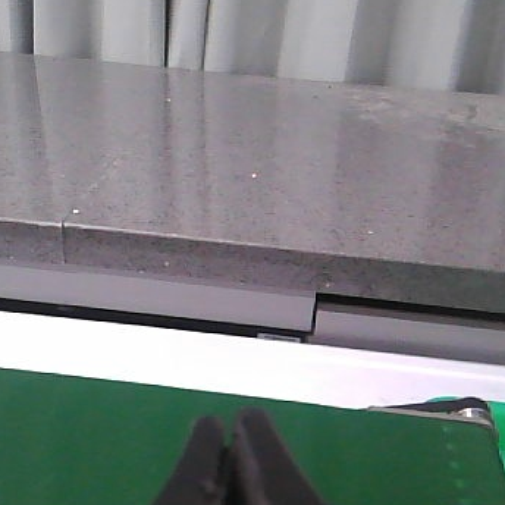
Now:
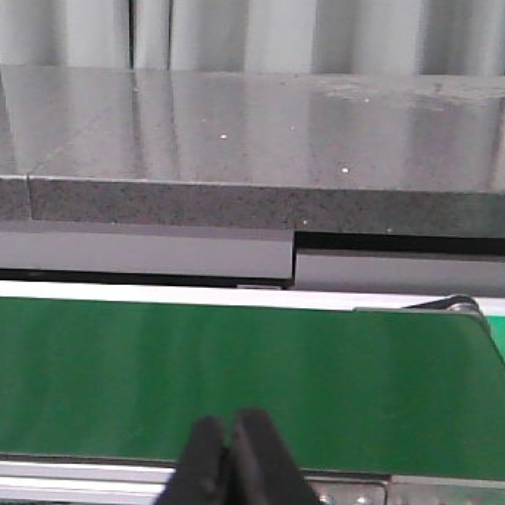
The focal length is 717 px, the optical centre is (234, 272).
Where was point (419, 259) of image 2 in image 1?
[435, 323]
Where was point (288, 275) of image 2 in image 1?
[308, 328]
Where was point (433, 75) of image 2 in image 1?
[469, 93]
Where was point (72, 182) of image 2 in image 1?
[105, 232]
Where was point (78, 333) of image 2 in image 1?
[107, 422]
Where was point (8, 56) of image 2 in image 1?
[43, 44]
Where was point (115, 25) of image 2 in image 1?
[151, 25]
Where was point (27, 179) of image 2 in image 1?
[61, 227]
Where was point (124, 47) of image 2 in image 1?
[159, 41]
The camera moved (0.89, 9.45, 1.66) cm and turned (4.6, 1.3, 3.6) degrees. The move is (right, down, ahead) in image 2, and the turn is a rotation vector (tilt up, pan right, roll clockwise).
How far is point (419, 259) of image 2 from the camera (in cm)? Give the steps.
In image 1: (435, 323)
Lens distortion: small
Corrected for the turn = (435, 323) rotated by (-4.6, -1.3, -3.6) degrees = (424, 368)
Disparity in y = 368 - 259 = 109 px
Pixels from centre = 368 - 272 = 96 px
Depth = (focal length × move down - pixels from centre × move ahead) / disparity = (717 × 9.45 - 96 × 1.66) / 109 = (6775.65 - 159.36) / 109 = 6616.29 / 109 = 60.7 cm
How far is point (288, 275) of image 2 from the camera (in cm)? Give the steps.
In image 1: (308, 328)
Lens distortion: small
Corrected for the turn = (308, 328) rotated by (-4.6, -1.3, -3.6) degrees = (297, 382)
Disparity in y = 382 - 275 = 107 px
Pixels from centre = 382 - 272 = 110 px
Depth = (focal length × move down - pixels from centre × move ahead) / disparity = (717 × 9.45 - 110 × 1.66) / 107 = (6775.65 - 182.6) / 107 = 6593.05 / 107 = 61.6 cm
